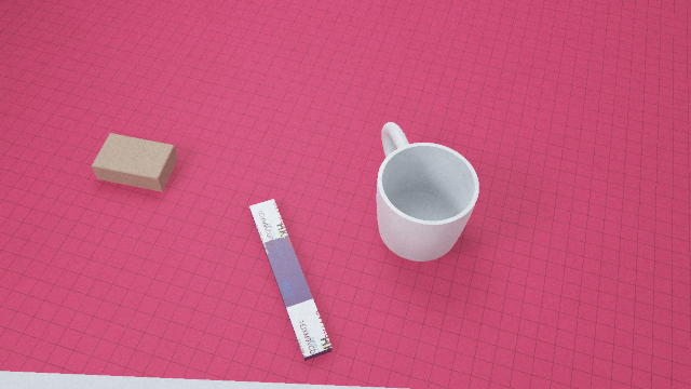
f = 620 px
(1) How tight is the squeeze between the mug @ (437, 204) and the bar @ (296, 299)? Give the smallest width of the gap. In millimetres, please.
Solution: 66 millimetres
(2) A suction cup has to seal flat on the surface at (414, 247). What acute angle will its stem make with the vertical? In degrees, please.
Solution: 84°
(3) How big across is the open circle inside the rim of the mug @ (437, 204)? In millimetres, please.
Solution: 66 millimetres
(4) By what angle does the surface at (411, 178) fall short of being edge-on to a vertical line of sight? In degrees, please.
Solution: 6°
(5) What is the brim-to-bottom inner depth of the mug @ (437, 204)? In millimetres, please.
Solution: 52 millimetres
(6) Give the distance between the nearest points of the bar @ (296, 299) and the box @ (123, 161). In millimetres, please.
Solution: 73 millimetres
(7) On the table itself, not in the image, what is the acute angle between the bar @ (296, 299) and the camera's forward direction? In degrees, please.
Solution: 23°
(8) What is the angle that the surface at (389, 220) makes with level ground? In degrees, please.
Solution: 87°
